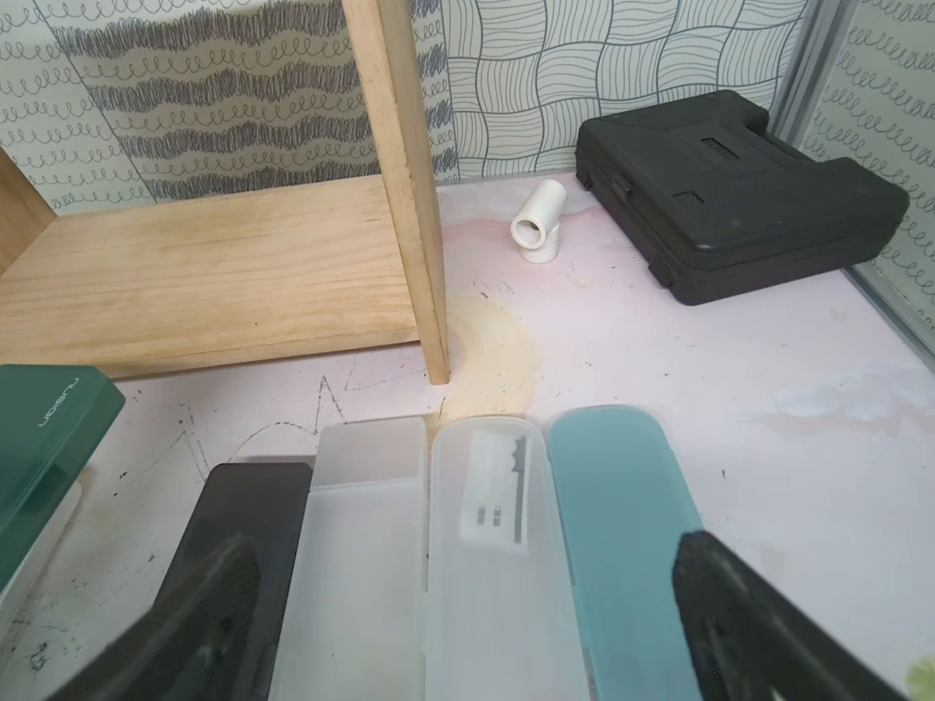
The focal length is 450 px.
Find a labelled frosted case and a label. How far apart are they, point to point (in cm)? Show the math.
Labelled frosted case: at (500, 637), depth: about 22.0 cm
Label: at (492, 518), depth: about 25.9 cm
Offset across the image: about 3.8 cm
Depth offset = 25.9 - 22.0 = 3.9 cm
Total distance = sqrt(offset across the image^2 + depth offset^2) = sqrt(3.8^2 + 3.9^2) = 5.4 cm
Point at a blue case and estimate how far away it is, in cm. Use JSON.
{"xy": [624, 501], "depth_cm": 26.1}
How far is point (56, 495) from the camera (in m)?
0.214
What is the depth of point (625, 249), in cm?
43.7
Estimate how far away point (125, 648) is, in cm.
6.9
